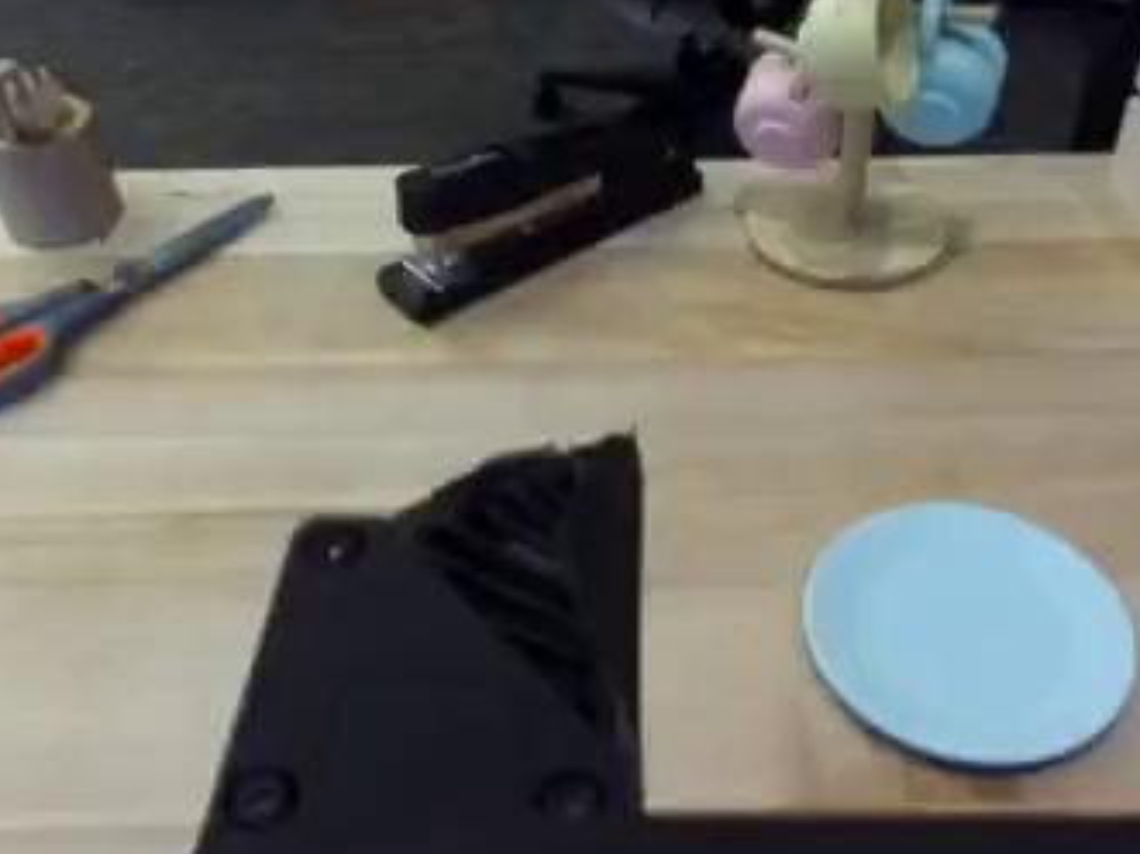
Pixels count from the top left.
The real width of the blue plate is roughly 4 inches.
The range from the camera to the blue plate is 18 inches.
